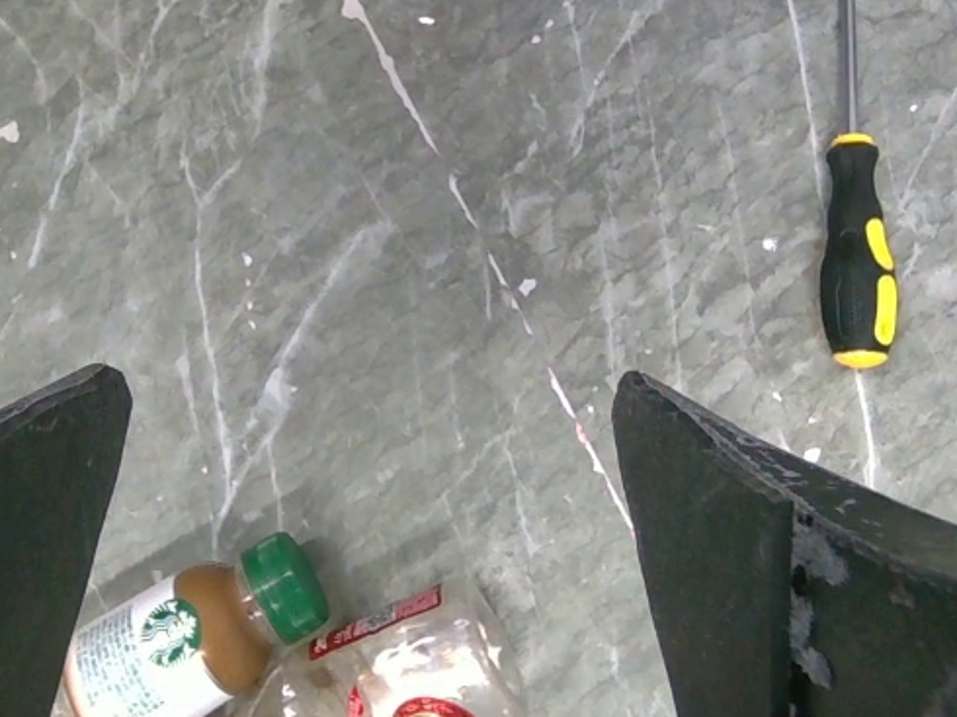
To separate the bottle at column 170, row 655 from the gripper, is it good advice to move the bottle at column 170, row 655 toward the camera image's right?
Answer: no
Turning the photo upside down by spinning it 180 degrees, on which side would the bottle at column 170, row 655 appear, left or right?
Answer: right
